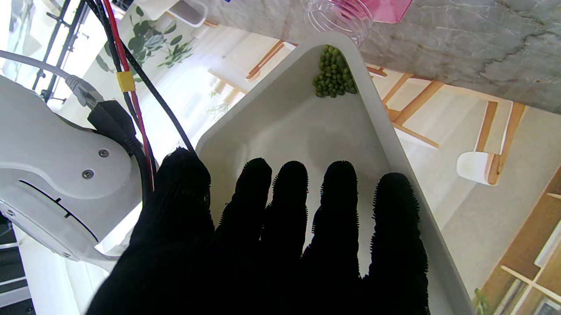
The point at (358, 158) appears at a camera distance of 183 mm.
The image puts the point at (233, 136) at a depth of 274 mm.
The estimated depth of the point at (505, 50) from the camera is 276 mm.
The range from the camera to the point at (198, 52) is 812 mm.
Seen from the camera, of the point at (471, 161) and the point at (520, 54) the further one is the point at (471, 161).
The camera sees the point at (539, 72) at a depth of 278 mm.
